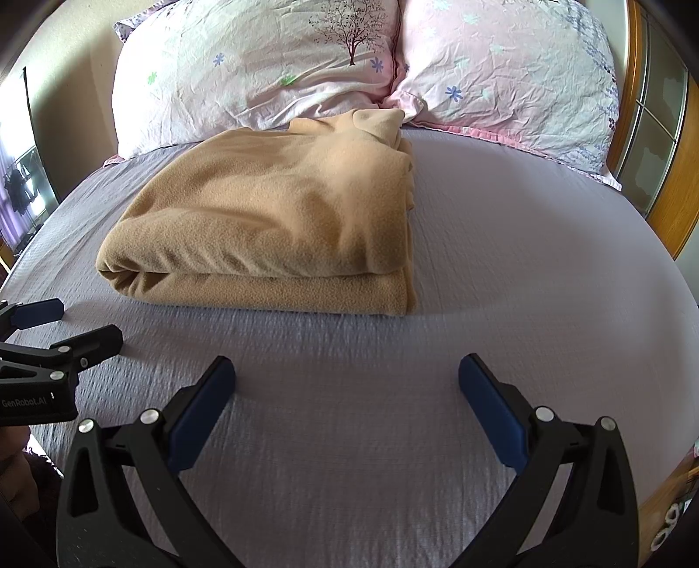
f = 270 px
Operator: How far is the spot at (149, 379) from where the picture was taken? Measure in inches.
Robot: Around 4.0 in.
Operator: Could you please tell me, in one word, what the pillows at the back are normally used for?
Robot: Sleeping
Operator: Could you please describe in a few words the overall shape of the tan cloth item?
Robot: Roughly rectangular
Operator: Which one is more distant from the lens: the spot at (445, 217) or the bed near (546, 271)?
Robot: It would be the spot at (445, 217).
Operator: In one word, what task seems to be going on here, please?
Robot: Folding
